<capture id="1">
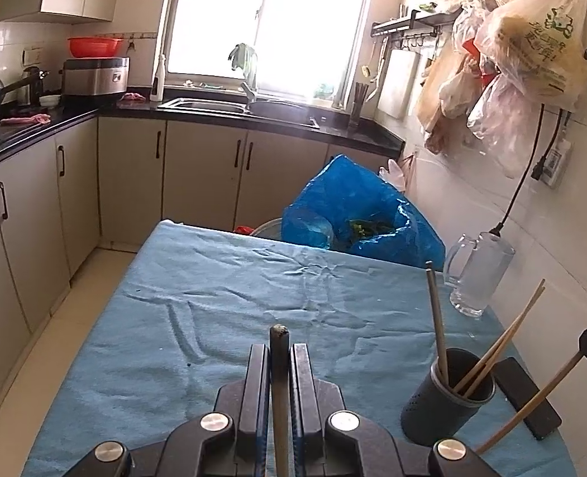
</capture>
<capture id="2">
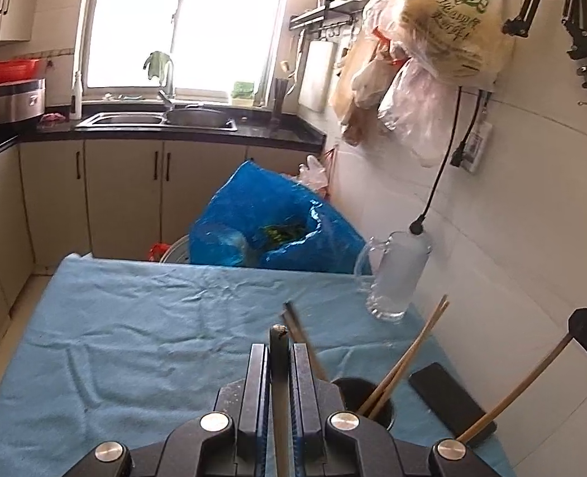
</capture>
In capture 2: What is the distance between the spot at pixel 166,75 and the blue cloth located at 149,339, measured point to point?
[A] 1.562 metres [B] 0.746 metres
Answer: A
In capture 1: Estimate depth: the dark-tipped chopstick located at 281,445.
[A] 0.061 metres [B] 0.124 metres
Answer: B
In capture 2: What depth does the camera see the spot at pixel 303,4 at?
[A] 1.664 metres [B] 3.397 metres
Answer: A
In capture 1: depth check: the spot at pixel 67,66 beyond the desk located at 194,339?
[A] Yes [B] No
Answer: A
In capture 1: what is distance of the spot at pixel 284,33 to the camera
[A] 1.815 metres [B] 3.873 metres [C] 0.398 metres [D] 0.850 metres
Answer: A
